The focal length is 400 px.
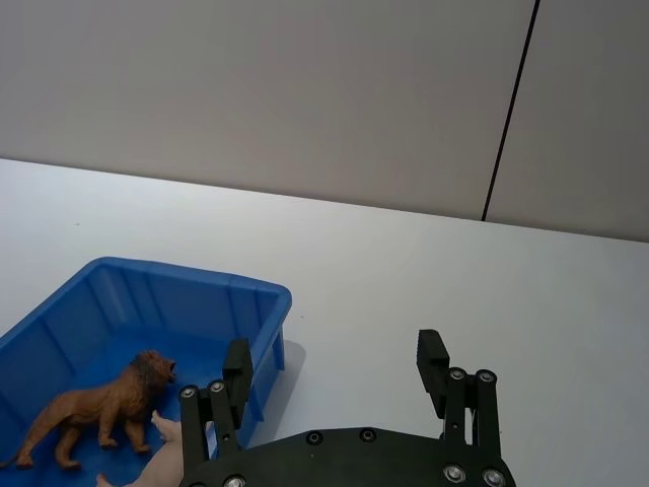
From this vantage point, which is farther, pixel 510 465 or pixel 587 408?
pixel 587 408

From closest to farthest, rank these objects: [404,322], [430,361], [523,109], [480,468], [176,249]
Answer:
[480,468] → [430,361] → [404,322] → [523,109] → [176,249]

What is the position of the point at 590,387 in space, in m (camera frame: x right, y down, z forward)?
(0.213, 0.114, 0.315)

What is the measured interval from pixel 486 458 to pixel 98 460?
27.4 cm

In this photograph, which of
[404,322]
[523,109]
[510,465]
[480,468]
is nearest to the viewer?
[480,468]

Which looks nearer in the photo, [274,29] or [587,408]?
[587,408]

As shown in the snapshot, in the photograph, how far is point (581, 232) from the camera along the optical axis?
47.5 cm

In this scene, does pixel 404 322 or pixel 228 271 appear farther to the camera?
pixel 228 271

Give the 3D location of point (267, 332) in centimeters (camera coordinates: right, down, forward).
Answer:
(-3.7, 5.9, 26.7)

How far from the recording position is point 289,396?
0.314 m

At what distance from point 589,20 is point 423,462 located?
0.422m

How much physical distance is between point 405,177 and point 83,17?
0.433 meters

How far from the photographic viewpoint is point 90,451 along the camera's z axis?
27.5 centimetres

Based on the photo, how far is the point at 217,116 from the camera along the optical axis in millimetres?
513

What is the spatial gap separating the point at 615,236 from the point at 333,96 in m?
0.369

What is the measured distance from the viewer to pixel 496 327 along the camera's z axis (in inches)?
14.29

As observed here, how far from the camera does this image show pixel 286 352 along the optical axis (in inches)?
13.69

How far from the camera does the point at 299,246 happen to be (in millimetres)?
462

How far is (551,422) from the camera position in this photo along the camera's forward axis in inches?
11.52

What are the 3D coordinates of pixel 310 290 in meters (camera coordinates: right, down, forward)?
(-0.013, 0.047, 0.407)

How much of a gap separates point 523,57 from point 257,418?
0.409 meters

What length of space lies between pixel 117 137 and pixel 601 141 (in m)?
0.608

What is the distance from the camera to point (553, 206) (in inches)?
18.33
